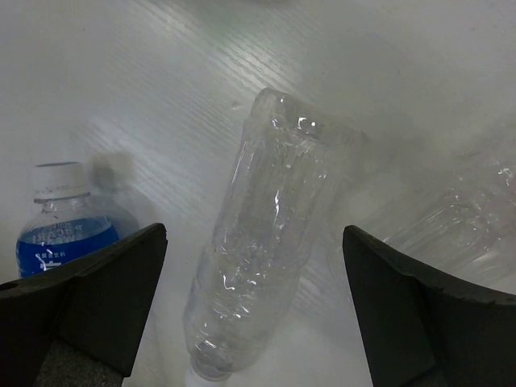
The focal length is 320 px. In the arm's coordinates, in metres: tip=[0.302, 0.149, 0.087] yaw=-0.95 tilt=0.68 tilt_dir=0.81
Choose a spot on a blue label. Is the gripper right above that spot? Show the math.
Blue label: at (36, 258)
Spot straight below the gripper: (273, 197)
Offset right in the picture: about -0.136 m
Offset up in the picture: about -0.030 m
Picture right, in the arm's axes = (cos(yaw), sin(yaw)) = (cos(-0.95), sin(-0.95)) = (0.582, -0.813)
Picture up, in the arm's axes = (-sin(yaw), cos(yaw)) = (0.813, 0.582)
Move = offset right * picture right + offset up * picture up = -0.136 * (0.582, -0.813) + (-0.030) * (0.813, 0.582) = (-0.104, 0.093) m
New position = tip + move = (0.302, 0.149) + (-0.104, 0.093) = (0.198, 0.242) m
Length of the move = sqrt((-0.104)^2 + 0.093^2) = 0.140 m
Lined up (within 0.02 m)? 0.140 >= 0.02, so no
